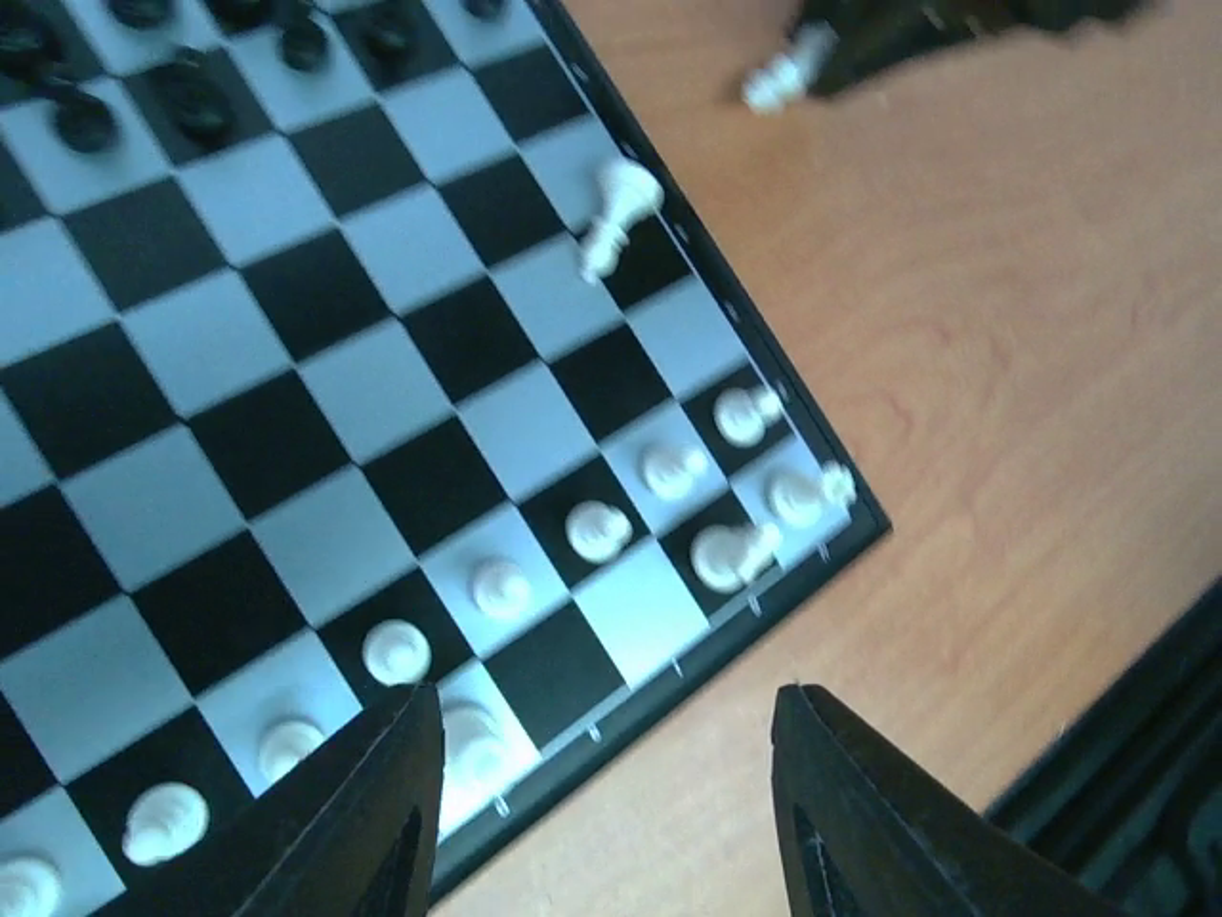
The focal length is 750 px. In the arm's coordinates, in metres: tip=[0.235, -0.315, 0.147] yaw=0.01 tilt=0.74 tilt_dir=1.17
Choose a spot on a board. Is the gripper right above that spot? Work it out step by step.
Board: at (316, 371)
Spot straight below the gripper: (463, 681)
Error right in the image ≈ -0.044 m
Error up in the image ≈ 0.083 m
Image right, in the arm's axes = (cos(yaw), sin(yaw)) = (cos(0.01), sin(0.01)) = (1.000, 0.010)
Image up, in the arm's axes = (-sin(yaw), cos(yaw)) = (-0.010, 1.000)
Move = error right × image right + error up × image up = -0.044 × (1.000, 0.010) + 0.083 × (-0.010, 1.000) = (-0.045, 0.083) m
Goal = tip + move = (0.235, -0.315) + (-0.045, 0.083) = (0.190, -0.232) m
Length of the move = √((-0.045)² + 0.083²) = 0.094 m
Lined up (within 0.02 m)? 0.094 ≥ 0.02, so no
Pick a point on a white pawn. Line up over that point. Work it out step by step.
White pawn: at (631, 191)
Spot straight below the gripper: (463, 681)
Error right in the image ≈ 0.042 m
Error up in the image ≈ 0.147 m
Image right, in the arm's axes = (cos(yaw), sin(yaw)) = (cos(0.01), sin(0.01)) = (1.000, 0.010)
Image up, in the arm's axes = (-sin(yaw), cos(yaw)) = (-0.010, 1.000)
Move = error right × image right + error up × image up = 0.042 × (1.000, 0.010) + 0.147 × (-0.010, 1.000) = (0.041, 0.147) m
Goal = tip + move = (0.235, -0.315) + (0.041, 0.147) = (0.276, -0.168) m
Length of the move = √(0.041² + 0.147²) = 0.153 m
Already lined up (within 0.02 m)? 0.153 ≥ 0.02, so no
